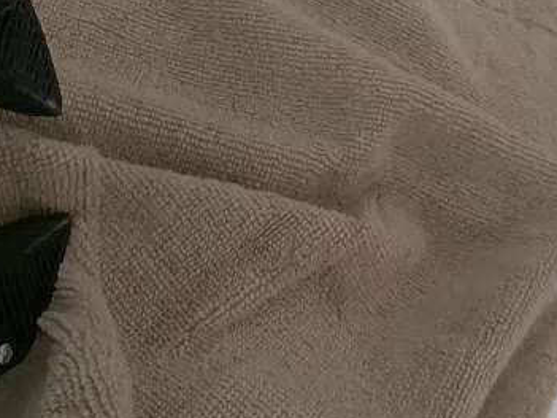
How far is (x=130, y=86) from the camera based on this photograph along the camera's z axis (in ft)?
0.666

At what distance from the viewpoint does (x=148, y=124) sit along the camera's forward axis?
200 mm

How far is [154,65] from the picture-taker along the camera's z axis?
0.210 meters

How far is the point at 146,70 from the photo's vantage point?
208 millimetres

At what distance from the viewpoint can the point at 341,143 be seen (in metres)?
0.223

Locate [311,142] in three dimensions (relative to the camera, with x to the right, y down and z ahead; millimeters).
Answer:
(12, -24, 220)

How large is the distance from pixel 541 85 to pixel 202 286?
0.615 feet

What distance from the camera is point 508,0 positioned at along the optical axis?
0.934ft

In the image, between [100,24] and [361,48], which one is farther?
[361,48]

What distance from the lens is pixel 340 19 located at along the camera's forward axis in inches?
9.77

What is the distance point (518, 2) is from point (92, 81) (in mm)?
201

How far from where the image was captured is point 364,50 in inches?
9.48

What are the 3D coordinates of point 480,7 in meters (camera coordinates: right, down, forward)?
(0.092, -0.092, 0.279)

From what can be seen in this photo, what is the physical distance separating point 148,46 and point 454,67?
123 millimetres

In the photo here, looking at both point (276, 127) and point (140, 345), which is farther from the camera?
point (276, 127)

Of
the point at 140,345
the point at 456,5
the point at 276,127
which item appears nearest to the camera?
the point at 140,345

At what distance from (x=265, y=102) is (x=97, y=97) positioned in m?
0.059

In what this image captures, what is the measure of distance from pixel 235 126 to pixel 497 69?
132 mm

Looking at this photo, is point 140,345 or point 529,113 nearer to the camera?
point 140,345

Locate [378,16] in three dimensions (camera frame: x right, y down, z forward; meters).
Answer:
(0.040, -0.078, 0.247)

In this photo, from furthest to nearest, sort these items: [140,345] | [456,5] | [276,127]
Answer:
[456,5]
[276,127]
[140,345]

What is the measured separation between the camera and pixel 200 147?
0.672 feet

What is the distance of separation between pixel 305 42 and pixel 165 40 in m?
0.053
